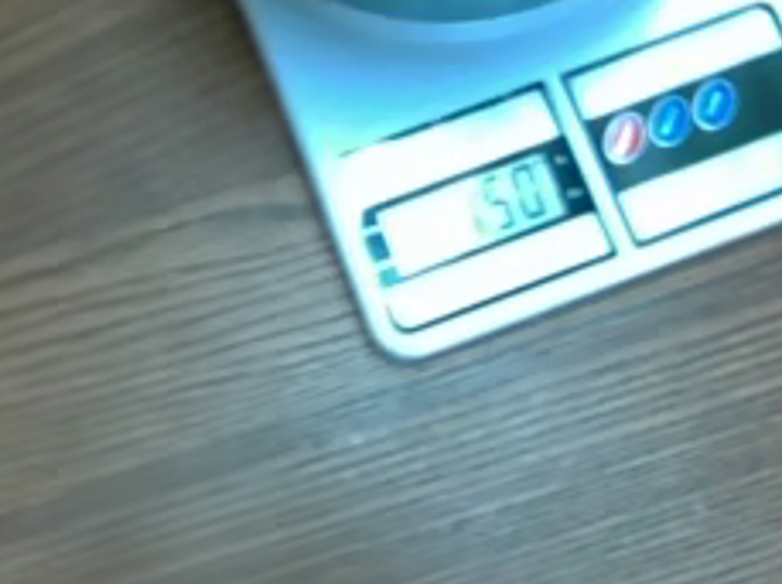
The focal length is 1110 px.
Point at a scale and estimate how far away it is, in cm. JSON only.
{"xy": [544, 148], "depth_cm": 32.5}
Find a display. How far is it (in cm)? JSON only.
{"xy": [500, 203], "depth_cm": 32.3}
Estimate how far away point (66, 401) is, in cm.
33.1
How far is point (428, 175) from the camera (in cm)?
32.5
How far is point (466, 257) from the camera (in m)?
0.320
